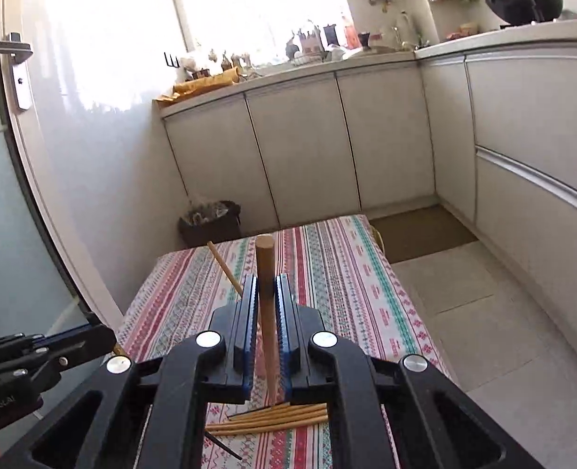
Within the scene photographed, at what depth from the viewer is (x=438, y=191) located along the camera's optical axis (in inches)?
52.03

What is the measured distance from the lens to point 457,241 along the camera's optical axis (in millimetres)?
1090

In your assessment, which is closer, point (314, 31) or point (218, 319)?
point (218, 319)

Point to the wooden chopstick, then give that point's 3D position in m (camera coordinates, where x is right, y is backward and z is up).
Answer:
(264, 268), at (-0.010, -0.118, -0.014)

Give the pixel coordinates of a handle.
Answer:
(16, 66)

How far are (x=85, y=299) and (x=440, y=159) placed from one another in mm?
1409

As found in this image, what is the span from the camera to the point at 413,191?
1.352 metres

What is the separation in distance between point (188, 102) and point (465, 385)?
1451 millimetres

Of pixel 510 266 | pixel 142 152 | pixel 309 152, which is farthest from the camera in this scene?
pixel 309 152

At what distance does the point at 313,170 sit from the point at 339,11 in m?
1.182

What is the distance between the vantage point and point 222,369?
2.93 inches

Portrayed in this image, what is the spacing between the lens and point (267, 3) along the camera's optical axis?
1.477 metres

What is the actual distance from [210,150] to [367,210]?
2.665 ft

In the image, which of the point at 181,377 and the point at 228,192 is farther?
the point at 228,192

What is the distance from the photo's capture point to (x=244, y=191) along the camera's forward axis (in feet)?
4.444

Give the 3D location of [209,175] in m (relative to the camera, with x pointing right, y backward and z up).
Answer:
(-0.370, -1.317, 0.279)

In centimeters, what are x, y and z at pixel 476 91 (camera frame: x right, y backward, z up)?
(63.9, -73.0, 45.4)

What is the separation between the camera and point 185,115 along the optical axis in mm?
1181

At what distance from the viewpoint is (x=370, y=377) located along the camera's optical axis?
2.71 inches

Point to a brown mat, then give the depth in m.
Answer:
(418,233), 1.227 m
